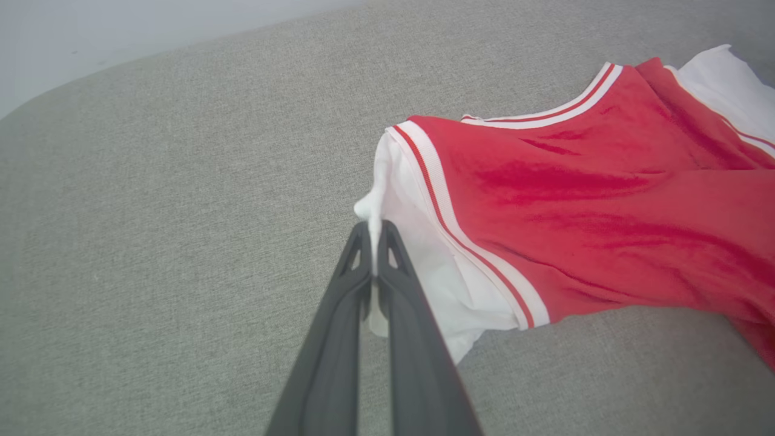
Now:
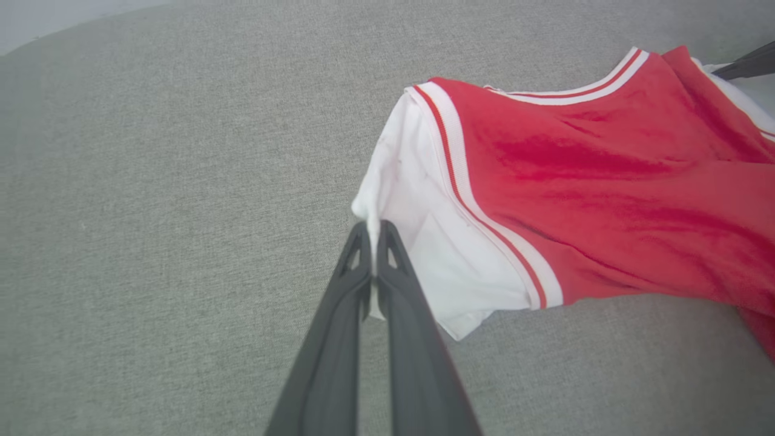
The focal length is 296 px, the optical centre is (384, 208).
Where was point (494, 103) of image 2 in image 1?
[471, 136]
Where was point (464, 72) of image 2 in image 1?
[444, 102]
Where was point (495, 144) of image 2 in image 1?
[473, 173]
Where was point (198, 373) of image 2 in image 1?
[211, 411]
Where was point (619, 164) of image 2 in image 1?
[596, 181]
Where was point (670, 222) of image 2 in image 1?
[650, 234]
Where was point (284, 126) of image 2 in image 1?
[278, 168]
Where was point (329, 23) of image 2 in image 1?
[314, 64]
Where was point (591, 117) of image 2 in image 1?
[568, 136]
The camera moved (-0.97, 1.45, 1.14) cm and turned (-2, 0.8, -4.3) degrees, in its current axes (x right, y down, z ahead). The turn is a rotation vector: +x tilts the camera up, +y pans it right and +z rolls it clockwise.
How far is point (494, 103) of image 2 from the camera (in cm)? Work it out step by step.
In image 1: (471, 136)
Lens distortion: small
Without the rotation = (471, 136) rotated by (2, -0.8, 4.3) degrees = (473, 132)
Parallax in y = 132 − 103 = 29 px
Pixels from centre = 132 − 208 = -76 px
Depth = (focal length × move down − pixels from centre × move ahead) / parallax = (296 × 1.45 − (-76) × 1.14) / 29 = (429.2 − (-86.64)) / 29 = 515.84 / 29 = 17.8 cm
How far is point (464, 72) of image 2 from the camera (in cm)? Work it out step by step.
In image 1: (444, 102)
Lens distortion: small
Without the rotation = (444, 102) rotated by (2, -0.8, 4.3) degrees = (449, 95)
Parallax in y = 95 − 72 = 23 px
Pixels from centre = 95 − 208 = -113 px
Depth = (focal length × move down − pixels from centre × move ahead) / parallax = (296 × 1.45 − (-113) × 1.14) / 23 = (429.2 − (-128.82)) / 23 = 558.02 / 23 = 24.3 cm
